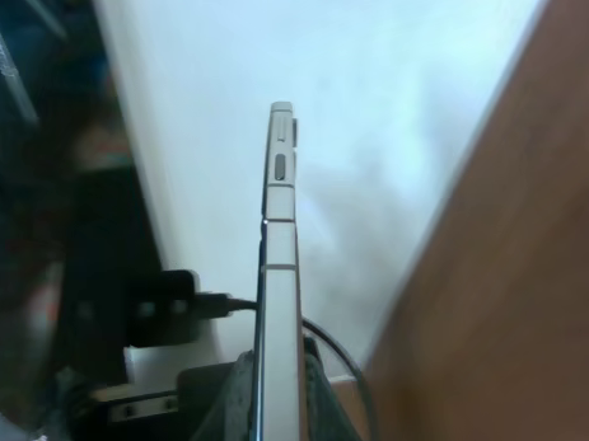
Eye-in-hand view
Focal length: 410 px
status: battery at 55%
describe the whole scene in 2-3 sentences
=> A thin device with a silver edge, probably a phone, is seen side-on in the middle of the view, with dark gripper-like parts around its lower end. Behind it are a blurry white surface, a dark cable and some black equipment on the left. A plain brown surface fills the right side.
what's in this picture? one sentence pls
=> A slim silver-edged device, which looks like a phone seen edge-on, stands upright in front of a blurry white surface, with a dark cable and black equipment behind it.
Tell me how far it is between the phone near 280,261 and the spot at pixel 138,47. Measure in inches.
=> 12.8in
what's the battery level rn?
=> 55%
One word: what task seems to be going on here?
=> Grasping
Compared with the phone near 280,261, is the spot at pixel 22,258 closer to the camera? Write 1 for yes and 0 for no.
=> 0
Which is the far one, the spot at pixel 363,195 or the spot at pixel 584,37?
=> the spot at pixel 363,195
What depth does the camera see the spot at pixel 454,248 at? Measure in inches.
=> 22.2in
